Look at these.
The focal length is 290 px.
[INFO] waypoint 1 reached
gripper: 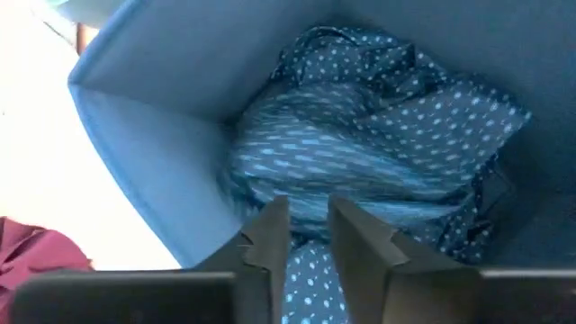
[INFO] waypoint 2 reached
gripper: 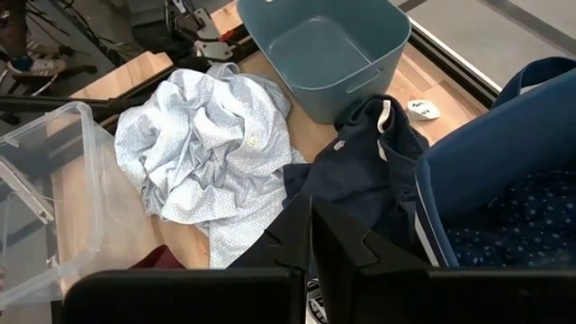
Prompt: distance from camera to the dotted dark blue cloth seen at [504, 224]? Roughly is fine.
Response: 0.32 meters

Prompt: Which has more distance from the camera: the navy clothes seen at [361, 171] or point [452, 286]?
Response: the navy clothes seen at [361, 171]

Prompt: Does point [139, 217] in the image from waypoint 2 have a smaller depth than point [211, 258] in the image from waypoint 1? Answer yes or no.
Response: no

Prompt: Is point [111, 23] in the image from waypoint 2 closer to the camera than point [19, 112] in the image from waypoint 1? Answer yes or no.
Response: no

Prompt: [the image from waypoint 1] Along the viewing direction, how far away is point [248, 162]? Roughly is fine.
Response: 0.27 meters

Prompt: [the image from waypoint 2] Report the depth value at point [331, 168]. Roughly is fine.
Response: 0.42 meters

